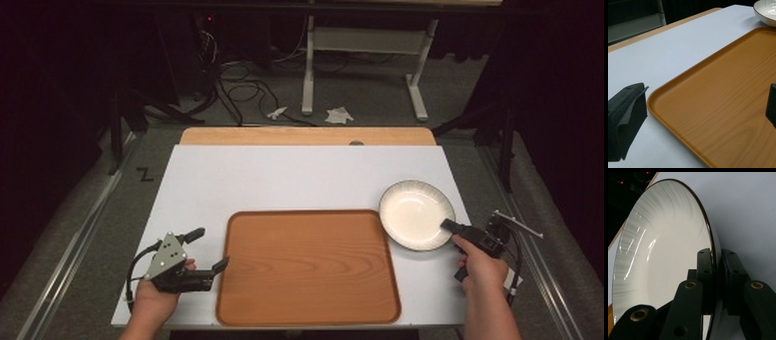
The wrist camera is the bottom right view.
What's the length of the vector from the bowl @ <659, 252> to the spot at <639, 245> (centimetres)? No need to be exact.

4 cm

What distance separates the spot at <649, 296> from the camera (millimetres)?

186 mm

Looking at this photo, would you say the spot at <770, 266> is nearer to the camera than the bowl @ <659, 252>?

yes

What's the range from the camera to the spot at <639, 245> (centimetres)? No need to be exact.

20 cm

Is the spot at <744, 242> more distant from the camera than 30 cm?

no

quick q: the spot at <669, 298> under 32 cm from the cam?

yes

